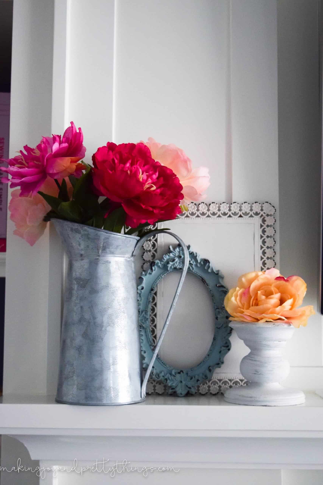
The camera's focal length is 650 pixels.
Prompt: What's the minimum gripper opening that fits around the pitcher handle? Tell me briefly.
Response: 8.6 cm or so.

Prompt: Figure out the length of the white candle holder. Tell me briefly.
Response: Around 11.3 cm, longest side.

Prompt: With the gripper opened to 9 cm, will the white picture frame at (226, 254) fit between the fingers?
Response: No

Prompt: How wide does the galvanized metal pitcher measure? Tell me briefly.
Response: Just about 14.5 cm.

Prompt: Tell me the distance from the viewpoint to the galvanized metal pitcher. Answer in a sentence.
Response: I'd say 88.3 cm.

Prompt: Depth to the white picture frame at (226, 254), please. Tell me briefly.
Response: Depth: 99.4 cm.

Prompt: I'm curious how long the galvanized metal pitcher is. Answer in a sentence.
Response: It measures roughly 23.8 cm.

